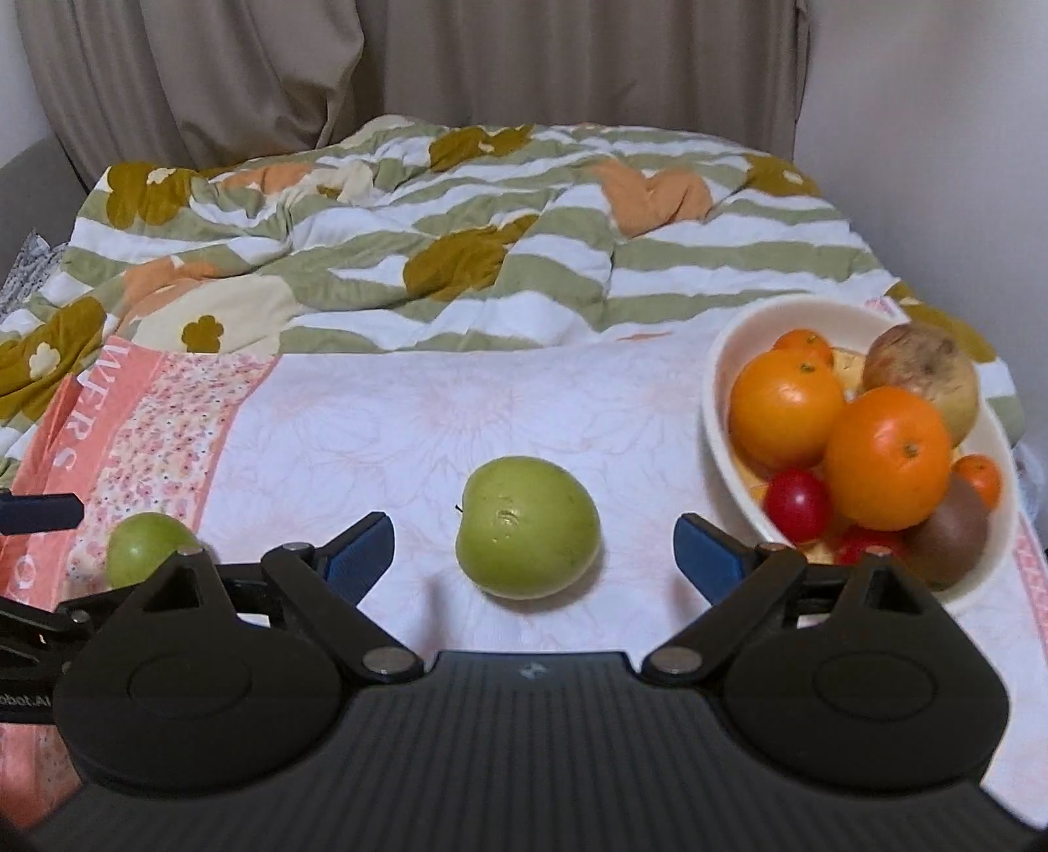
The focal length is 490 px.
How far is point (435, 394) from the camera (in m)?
0.266
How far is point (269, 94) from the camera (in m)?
0.937
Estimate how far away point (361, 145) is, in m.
0.961
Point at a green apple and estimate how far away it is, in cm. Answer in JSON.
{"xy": [529, 531], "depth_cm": 16.4}
